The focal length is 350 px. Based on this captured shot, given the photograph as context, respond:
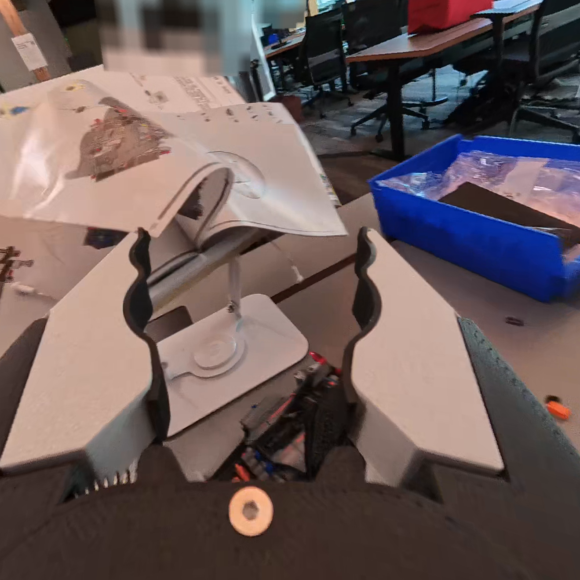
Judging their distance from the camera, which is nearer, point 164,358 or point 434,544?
point 434,544

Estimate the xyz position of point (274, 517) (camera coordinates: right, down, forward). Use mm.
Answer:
(-3, 31, 52)

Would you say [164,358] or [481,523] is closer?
[481,523]

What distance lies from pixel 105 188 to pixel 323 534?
0.254m

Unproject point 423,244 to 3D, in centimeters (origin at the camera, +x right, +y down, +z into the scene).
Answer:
(20.1, -7.4, 56.8)

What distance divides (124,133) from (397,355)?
286 mm

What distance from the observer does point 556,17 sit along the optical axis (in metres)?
1.829

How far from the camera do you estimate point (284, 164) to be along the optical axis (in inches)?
18.35

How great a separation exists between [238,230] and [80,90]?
0.213m

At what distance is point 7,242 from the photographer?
305 millimetres

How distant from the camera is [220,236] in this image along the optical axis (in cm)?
37.4

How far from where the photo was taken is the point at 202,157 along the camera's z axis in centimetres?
25.9

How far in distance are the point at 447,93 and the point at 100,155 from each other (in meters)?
4.170

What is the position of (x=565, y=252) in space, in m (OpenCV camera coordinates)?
(0.334, -0.051, 0.473)

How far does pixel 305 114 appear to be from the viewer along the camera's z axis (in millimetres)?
4346

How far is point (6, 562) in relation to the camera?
43 mm

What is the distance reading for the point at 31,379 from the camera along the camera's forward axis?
2.70 inches

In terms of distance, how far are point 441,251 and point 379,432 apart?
52.4 centimetres

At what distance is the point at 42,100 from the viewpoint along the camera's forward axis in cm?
36.7

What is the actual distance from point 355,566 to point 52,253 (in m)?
0.364
